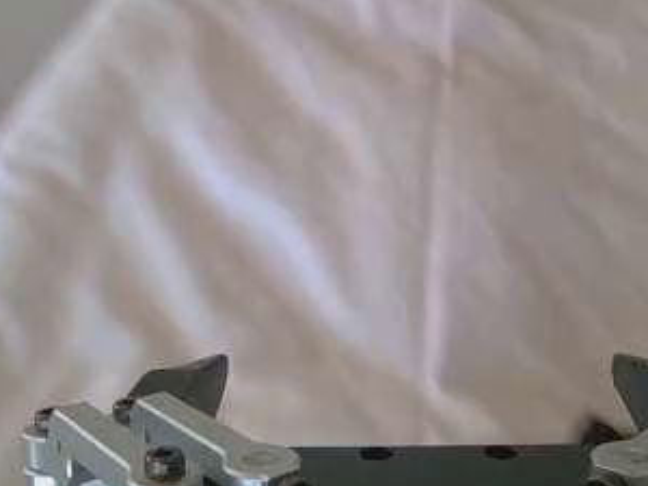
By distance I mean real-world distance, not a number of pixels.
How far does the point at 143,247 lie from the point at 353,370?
14.5 cm

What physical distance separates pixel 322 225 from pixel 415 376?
11.5 centimetres

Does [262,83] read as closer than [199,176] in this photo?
No

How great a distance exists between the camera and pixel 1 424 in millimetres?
396

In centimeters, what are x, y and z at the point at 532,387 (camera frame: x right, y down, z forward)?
(10.2, 7.0, 41.5)

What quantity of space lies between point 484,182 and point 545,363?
0.422 feet

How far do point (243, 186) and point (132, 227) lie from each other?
0.070 m

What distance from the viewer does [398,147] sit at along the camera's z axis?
0.534 m

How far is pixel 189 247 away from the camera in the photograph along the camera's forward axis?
485mm

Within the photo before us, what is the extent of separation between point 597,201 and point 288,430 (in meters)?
0.240

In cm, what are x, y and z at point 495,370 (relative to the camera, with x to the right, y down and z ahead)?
(8.5, 6.2, 42.0)

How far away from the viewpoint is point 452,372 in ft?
1.370

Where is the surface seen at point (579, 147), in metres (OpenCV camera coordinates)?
(0.168, -0.062, 0.546)

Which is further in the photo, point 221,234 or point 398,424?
point 221,234

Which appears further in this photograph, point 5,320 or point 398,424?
point 5,320

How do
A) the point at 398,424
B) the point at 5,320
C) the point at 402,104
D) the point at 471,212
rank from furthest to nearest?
the point at 402,104, the point at 471,212, the point at 5,320, the point at 398,424

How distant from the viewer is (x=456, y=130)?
0.547 m

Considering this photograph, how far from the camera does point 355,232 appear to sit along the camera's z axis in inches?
19.06

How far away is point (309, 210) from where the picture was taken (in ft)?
1.640

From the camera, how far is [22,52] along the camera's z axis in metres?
0.934

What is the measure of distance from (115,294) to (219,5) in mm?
317

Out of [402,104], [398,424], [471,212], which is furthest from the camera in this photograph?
[402,104]

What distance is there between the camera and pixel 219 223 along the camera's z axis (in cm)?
49.9
